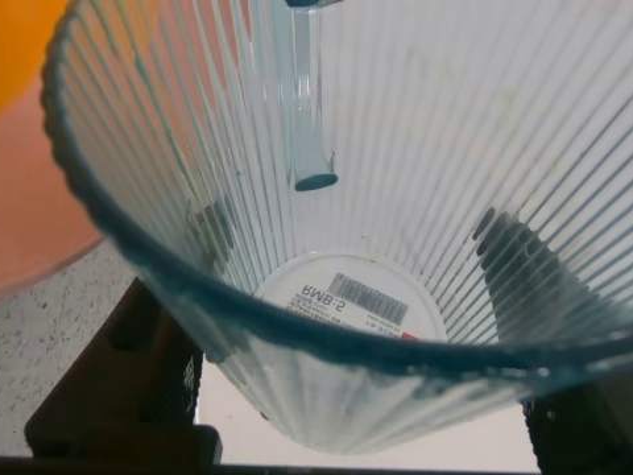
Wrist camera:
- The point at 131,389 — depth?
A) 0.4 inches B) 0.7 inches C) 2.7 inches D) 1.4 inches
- C) 2.7 inches
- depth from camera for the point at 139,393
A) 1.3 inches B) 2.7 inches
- B) 2.7 inches
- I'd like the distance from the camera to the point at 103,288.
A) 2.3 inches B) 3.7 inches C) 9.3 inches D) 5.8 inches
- C) 9.3 inches
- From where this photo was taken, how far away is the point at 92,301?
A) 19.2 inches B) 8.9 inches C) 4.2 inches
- B) 8.9 inches
